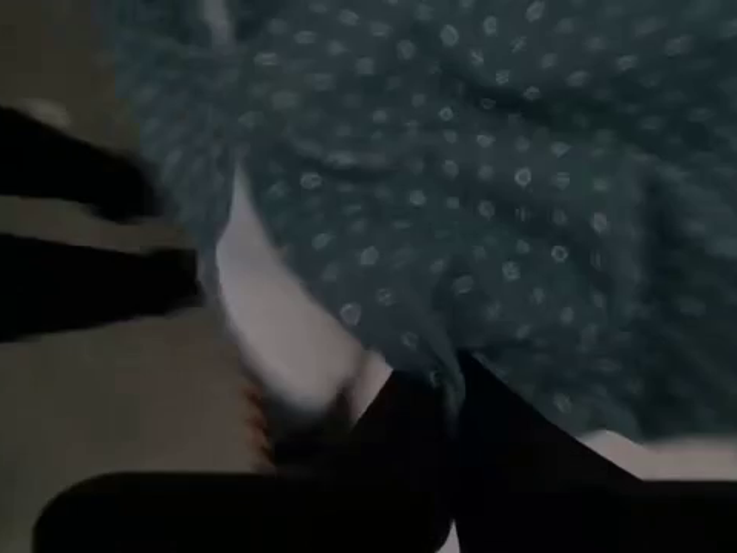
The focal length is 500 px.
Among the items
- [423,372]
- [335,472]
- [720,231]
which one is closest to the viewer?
[335,472]

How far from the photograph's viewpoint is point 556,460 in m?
0.06

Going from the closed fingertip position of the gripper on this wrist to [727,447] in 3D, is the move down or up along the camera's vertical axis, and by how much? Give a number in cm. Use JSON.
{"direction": "down", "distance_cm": 2.7}

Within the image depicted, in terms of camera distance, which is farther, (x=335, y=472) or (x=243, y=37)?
(x=243, y=37)

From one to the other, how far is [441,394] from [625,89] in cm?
10.2

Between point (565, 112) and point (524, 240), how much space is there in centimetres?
3.9

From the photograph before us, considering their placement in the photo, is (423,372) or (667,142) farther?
(667,142)

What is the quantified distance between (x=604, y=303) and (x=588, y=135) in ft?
0.15

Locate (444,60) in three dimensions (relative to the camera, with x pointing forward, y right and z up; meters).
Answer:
(0.134, 0.021, 0.059)

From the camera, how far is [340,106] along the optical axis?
0.449ft

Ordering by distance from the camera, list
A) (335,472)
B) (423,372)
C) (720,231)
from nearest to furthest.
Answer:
1. (335,472)
2. (423,372)
3. (720,231)

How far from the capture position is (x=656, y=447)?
132 millimetres

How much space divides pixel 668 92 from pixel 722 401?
84 mm

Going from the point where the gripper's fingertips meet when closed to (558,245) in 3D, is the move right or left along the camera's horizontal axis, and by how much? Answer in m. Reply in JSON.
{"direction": "right", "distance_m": 0.036}

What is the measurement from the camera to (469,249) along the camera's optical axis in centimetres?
12.6

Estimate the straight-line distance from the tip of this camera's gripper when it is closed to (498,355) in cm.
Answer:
2.5

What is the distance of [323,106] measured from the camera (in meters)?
0.14

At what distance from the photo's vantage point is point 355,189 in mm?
134

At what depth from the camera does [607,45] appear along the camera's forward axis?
128 mm

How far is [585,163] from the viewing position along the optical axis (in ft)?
0.42

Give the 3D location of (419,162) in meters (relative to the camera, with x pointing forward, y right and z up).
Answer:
(0.134, 0.014, 0.031)

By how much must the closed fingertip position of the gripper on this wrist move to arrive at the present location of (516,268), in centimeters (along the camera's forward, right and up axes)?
(1.8, 2.4, 2.1)

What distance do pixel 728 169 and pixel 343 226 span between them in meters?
0.10

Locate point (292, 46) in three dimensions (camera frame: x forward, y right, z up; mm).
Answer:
(136, -21, 63)

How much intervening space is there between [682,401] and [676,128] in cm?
7.4

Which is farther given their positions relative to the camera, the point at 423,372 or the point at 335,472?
the point at 423,372

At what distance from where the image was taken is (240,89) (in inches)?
5.48
